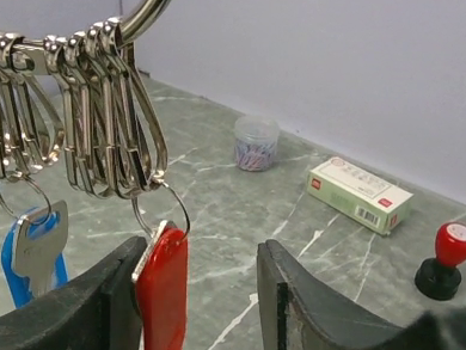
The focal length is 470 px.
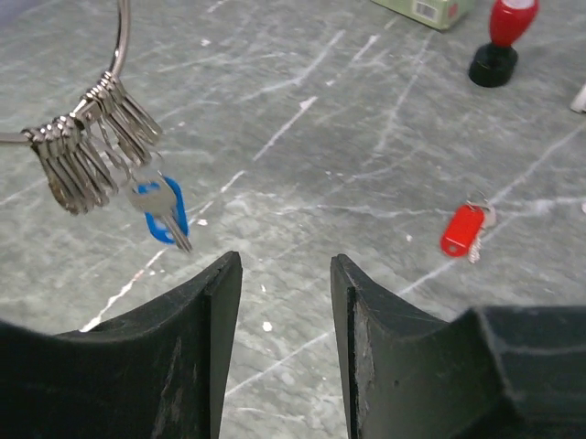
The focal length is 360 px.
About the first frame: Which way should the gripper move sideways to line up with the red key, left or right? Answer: left
